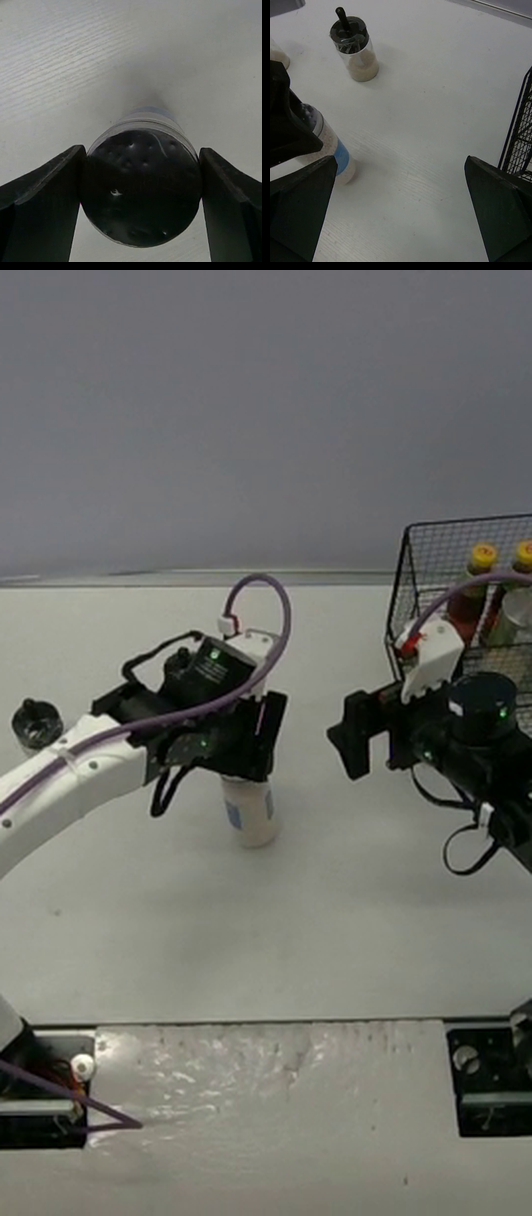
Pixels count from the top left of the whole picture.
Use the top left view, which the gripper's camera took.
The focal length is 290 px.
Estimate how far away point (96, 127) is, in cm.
28.3
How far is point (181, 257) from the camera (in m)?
0.324
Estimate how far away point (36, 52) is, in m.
0.263
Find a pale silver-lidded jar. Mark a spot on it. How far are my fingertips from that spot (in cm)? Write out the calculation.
Where the fingertips would meet: at (141, 152), depth ≈ 14.9 cm
Pale silver-lidded jar: at (140, 192), depth ≈ 12.1 cm
Forward = object depth - fingertip depth = 12.1 - 14.9 = -2.8 cm
Right of the fingertips ≈ 0.0 cm
Down from the fingertips ≈ 1.4 cm
Straight-line distance = √(forward² + right² + down²) = √((-2.8)² + 0.0² + 1.4²) = 3.1 cm
